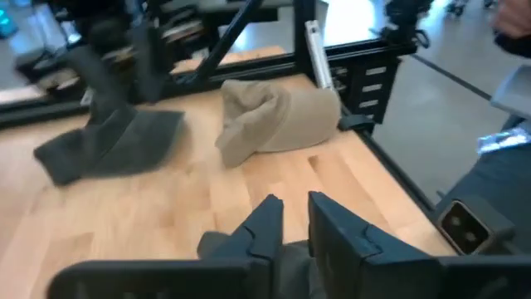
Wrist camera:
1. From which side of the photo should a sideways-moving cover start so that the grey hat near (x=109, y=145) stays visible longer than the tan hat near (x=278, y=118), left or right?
right
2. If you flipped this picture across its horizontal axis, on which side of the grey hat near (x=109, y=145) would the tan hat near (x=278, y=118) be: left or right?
right
